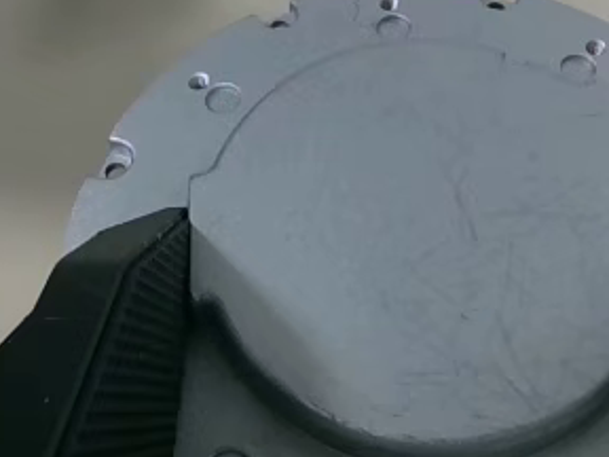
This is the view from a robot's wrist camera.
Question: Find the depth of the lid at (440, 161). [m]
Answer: around 0.099 m

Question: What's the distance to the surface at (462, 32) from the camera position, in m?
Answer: around 0.114 m

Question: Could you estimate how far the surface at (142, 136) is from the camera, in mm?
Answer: around 108 mm

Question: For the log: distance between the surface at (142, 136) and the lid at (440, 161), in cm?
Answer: around 3.8 cm

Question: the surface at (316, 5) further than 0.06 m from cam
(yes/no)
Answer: yes

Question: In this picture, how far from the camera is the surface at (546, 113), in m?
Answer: around 0.102 m

